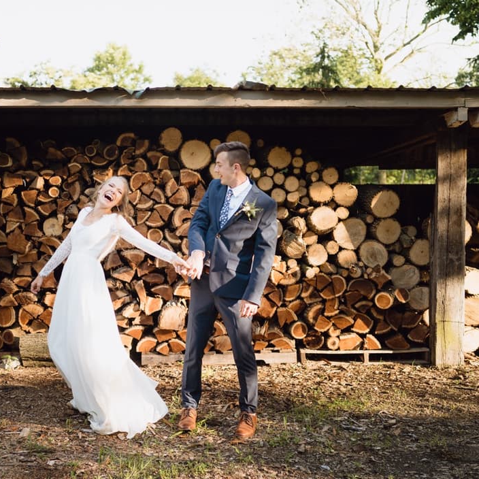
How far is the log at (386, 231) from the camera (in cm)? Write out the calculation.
Edge pixels: (370, 229), (401, 229)
True size ~ 32.6 cm
Apparent size = 401 - 370 = 31 px
Focal length ~ 580 px
Depth = focal length * true size / apparent size = 580 * 32.6 / 31 = 609.9 cm
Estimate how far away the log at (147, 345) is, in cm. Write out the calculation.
Edge pixels: (136, 344), (156, 344)
True size ~ 20.0 cm
Apparent size = 156 - 136 = 20 px
Depth = focal length * true size / apparent size = 580 * 20.0 / 20 = 580.0 cm
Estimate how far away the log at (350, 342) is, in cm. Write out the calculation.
Edge pixels: (338, 341), (362, 341)
True size ~ 25.5 cm
Apparent size = 362 - 338 = 24 px
Depth = focal length * true size / apparent size = 580 * 25.5 / 24 = 616.2 cm
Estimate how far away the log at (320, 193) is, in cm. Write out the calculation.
Edge pixels: (308, 192), (333, 192)
True size ~ 26.0 cm
Apparent size = 333 - 308 = 25 px
Depth = focal length * true size / apparent size = 580 * 26.0 / 25 = 603.2 cm
